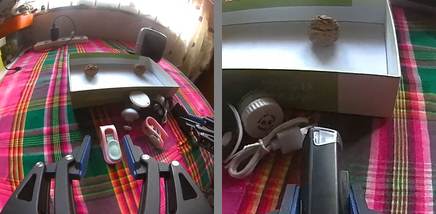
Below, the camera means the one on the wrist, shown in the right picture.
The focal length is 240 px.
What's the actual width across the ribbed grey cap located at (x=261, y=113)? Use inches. Just about 1.0 inches.
